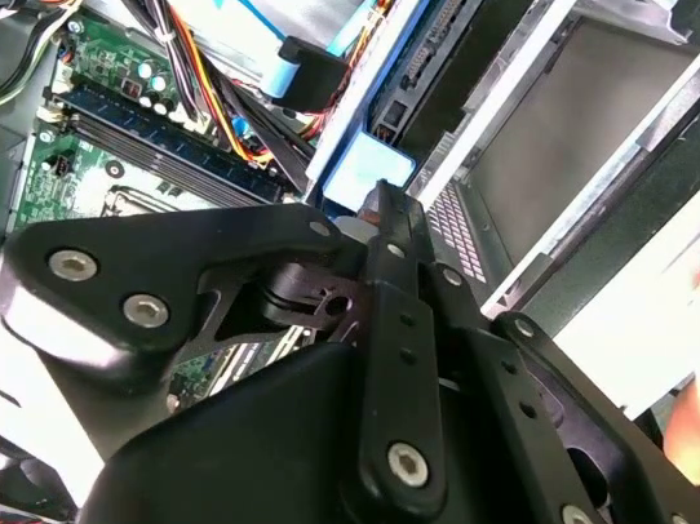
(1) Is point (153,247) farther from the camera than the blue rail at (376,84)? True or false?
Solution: false
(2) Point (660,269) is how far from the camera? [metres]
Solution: 0.371
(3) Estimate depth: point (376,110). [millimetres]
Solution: 170
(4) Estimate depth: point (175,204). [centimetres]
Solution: 33.5
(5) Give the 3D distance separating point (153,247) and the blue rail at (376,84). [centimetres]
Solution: 11.0
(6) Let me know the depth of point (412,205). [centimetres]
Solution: 15.2
